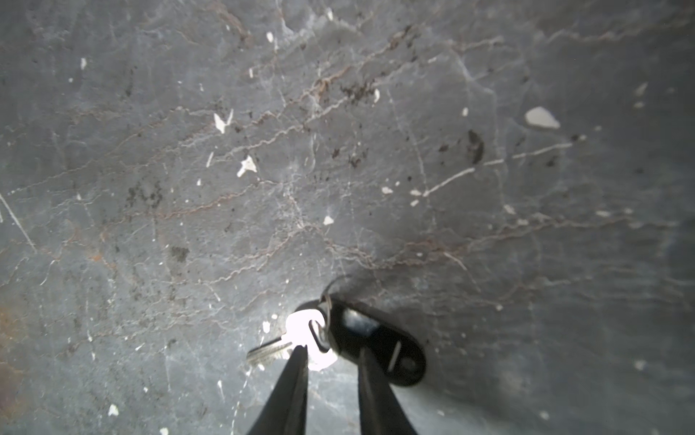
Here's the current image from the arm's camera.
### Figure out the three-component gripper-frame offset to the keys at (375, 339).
Right: 1.9 cm, up: 0.1 cm, forward: 0.6 cm

